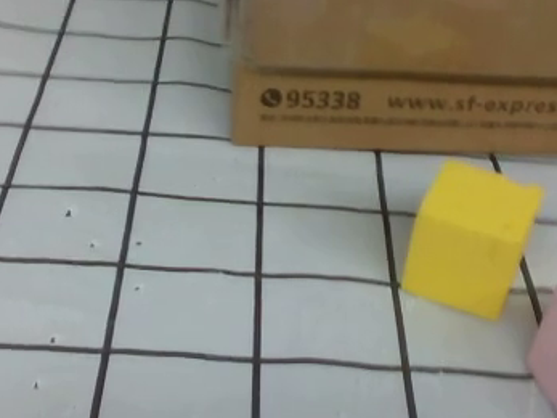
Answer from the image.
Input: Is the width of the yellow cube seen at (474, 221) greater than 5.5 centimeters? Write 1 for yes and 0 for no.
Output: 0
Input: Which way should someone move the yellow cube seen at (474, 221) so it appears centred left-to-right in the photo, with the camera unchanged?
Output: left
